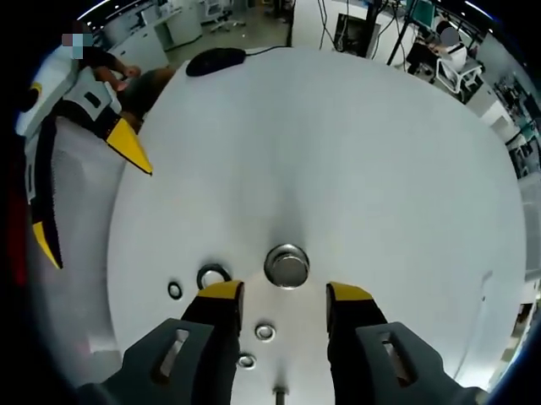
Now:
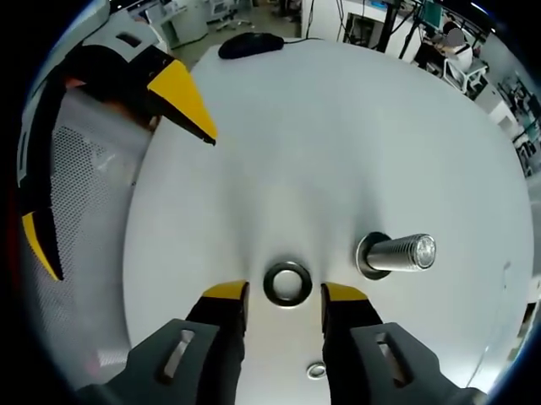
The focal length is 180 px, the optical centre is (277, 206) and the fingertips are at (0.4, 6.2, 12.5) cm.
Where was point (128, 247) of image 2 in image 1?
[114, 247]
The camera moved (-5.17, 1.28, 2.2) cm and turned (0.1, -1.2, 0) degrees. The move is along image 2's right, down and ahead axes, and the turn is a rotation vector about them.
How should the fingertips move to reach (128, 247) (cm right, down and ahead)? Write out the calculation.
Match in image 1: (114, 247)
Lens distortion: too large to triangulate
Estimated depth ≈ 13.5 cm
Right of the camera ≈ -15.5 cm
Down from the camera ≈ 4.3 cm
Offset = (right, down, depth) − fingertips = (-15.5, 4.3, 13.5) − (0.4, 6.2, 12.5) = (-15.9, -1.9, 1.0) cm
If I closed now, would that point be between the fingertips? no
